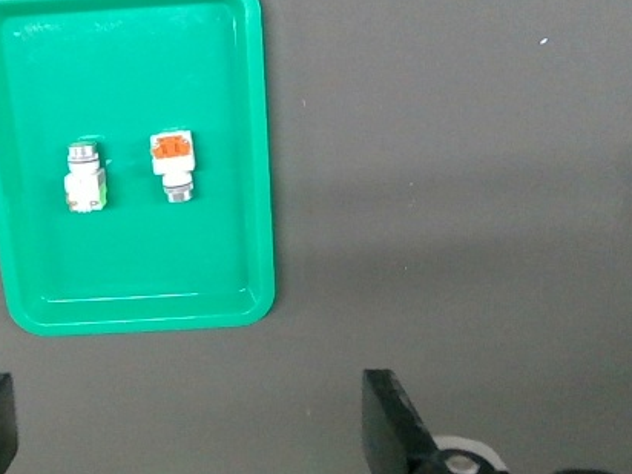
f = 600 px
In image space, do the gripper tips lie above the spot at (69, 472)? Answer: Yes.
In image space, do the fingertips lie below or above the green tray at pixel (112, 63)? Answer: The fingertips appear below the green tray at pixel (112, 63) in the picture.
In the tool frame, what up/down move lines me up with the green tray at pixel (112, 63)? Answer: You'd move 14.1cm up.
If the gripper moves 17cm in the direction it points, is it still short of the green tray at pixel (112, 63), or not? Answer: yes
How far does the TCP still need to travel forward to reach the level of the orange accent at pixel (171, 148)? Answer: 38.6cm from the fingertips.
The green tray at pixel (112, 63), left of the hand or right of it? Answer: Looks like left.
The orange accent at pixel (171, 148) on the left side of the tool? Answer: yes
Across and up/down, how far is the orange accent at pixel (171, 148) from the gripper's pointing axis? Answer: Move 4.3cm to the left and 6.3cm up.
